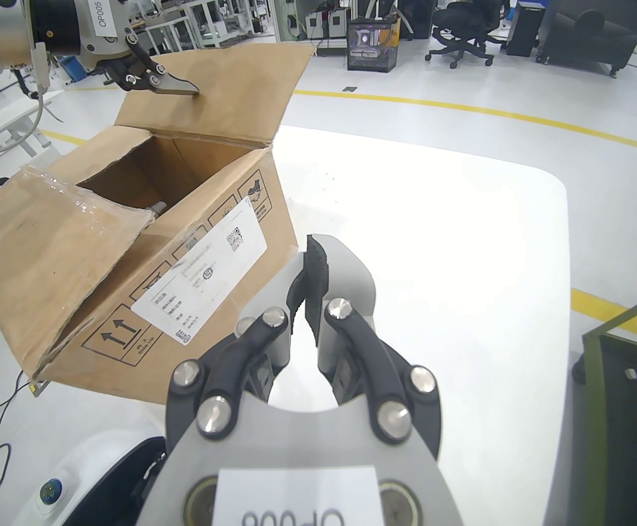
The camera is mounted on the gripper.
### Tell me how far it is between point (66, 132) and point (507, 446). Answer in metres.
Close to 4.30 m.

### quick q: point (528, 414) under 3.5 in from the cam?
no

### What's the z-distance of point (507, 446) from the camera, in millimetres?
Depth: 191 mm.

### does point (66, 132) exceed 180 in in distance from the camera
no

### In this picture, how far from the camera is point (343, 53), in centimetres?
Maybe 280 cm.

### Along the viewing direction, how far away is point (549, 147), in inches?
53 in.

